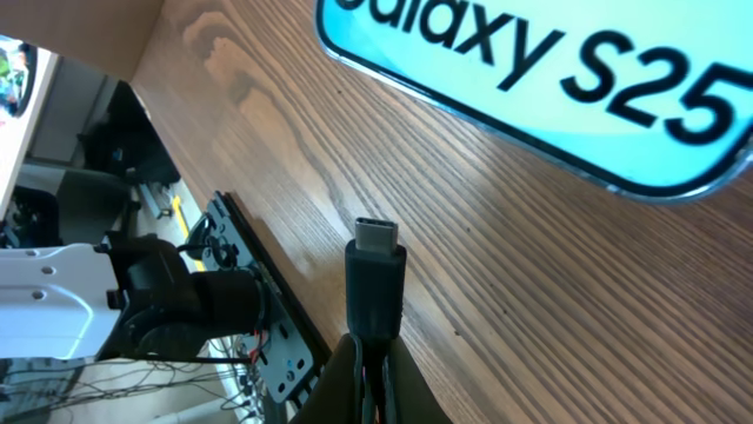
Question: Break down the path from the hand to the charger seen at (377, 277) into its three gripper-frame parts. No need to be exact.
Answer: 0 in right, 1 in up and 0 in back, relative to the hand.

